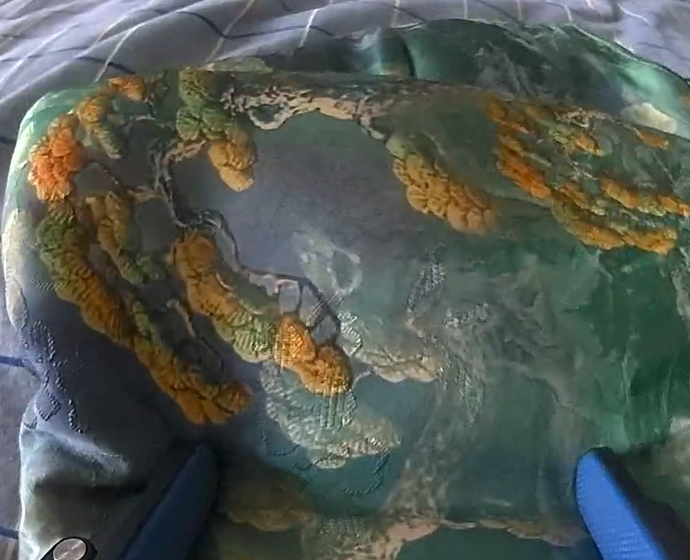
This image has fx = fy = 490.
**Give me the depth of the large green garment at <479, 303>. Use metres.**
Maybe 0.100 m.

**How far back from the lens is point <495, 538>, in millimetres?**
Around 88 mm.

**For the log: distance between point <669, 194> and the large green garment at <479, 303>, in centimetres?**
~7.3 cm

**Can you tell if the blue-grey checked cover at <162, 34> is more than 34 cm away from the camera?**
No

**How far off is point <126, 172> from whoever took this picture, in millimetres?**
Depth: 98 mm.

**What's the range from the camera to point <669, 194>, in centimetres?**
It's roughly 11.7 cm from the lens.

